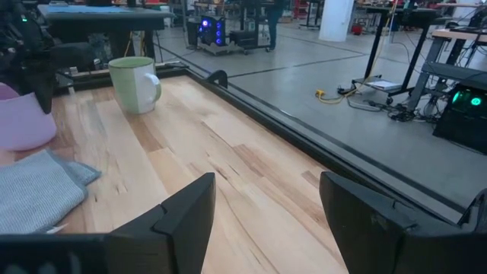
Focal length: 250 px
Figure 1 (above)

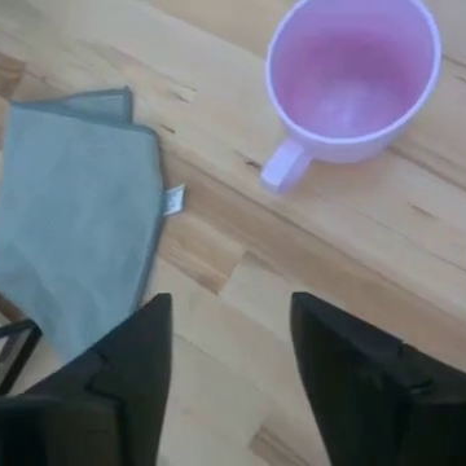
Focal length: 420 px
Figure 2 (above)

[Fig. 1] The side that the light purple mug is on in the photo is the left.
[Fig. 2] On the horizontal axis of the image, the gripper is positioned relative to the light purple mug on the left.
